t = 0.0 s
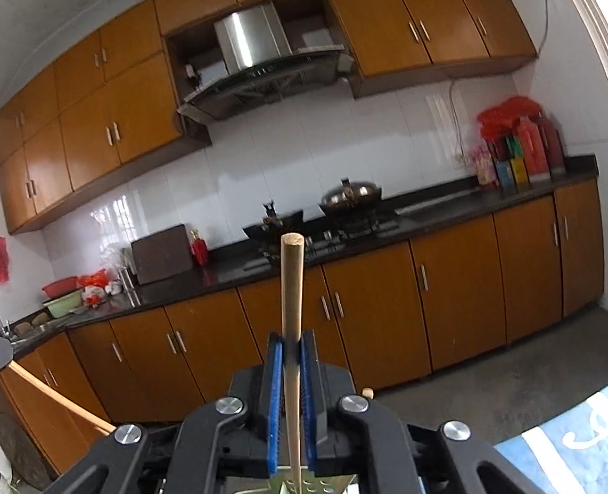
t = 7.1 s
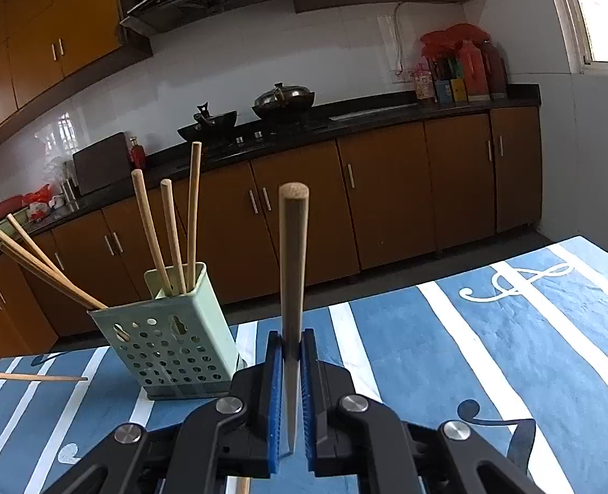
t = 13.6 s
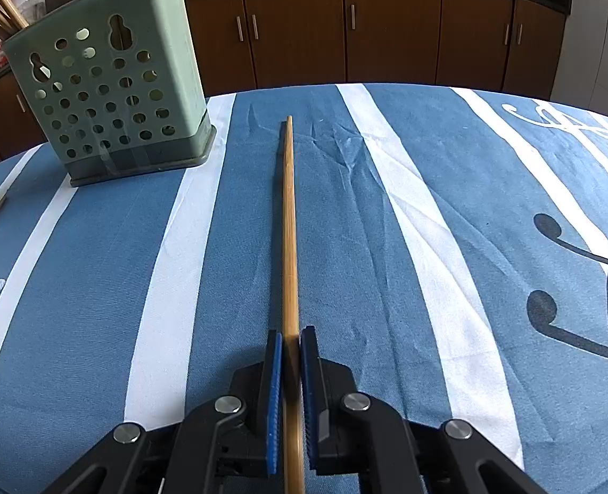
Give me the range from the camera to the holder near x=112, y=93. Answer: 0.17 metres
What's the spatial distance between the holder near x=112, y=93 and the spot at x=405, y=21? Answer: 1.32 metres
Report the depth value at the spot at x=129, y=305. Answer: 0.15 metres
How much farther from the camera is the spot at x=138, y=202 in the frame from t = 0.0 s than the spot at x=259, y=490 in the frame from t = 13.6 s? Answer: 1.86 metres
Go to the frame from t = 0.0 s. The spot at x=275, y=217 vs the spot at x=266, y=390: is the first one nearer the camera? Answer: no
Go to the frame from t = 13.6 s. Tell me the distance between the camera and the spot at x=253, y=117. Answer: 0.27 metres
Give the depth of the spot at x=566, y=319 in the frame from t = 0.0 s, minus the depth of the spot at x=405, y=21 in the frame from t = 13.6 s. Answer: 0.32 metres
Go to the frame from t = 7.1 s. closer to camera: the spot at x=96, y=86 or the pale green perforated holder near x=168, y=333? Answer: the pale green perforated holder near x=168, y=333
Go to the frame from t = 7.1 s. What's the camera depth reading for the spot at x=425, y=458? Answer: 0.06 metres
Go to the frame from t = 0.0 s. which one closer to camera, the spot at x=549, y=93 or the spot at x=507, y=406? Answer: the spot at x=507, y=406
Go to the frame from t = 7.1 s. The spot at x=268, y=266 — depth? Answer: 1.56 metres
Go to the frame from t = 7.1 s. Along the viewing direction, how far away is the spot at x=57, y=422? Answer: 0.31 metres
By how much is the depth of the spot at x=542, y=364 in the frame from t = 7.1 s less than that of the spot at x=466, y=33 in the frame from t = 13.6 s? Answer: 0.81 metres
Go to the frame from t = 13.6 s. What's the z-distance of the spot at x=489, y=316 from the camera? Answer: 0.13 metres
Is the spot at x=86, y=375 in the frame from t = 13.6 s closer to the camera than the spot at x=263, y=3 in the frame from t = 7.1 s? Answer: yes
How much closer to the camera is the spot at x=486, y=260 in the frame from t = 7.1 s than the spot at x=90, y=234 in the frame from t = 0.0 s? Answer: 0.50 metres
